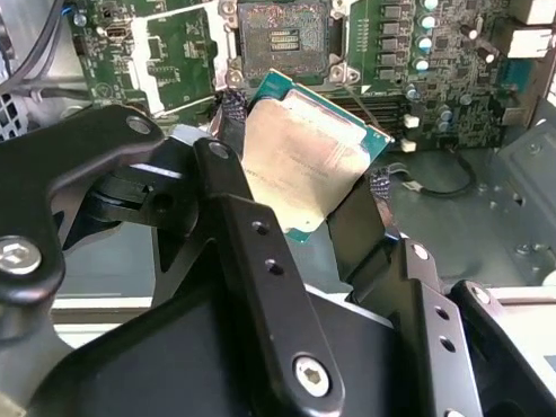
Which lies at a shorter distance from the camera: point (377,49) or the cpu at pixel (305,162)?
the cpu at pixel (305,162)
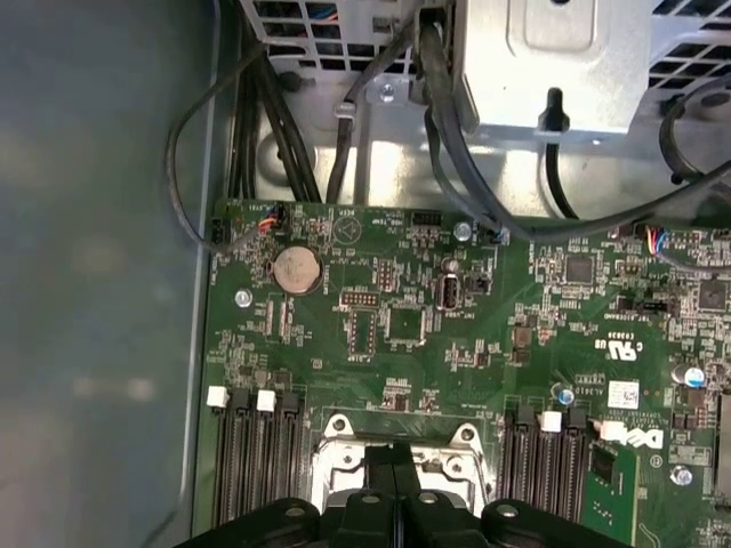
Which lies at a shorter distance from the camera: point (506,71) or point (279,234)?
point (506,71)
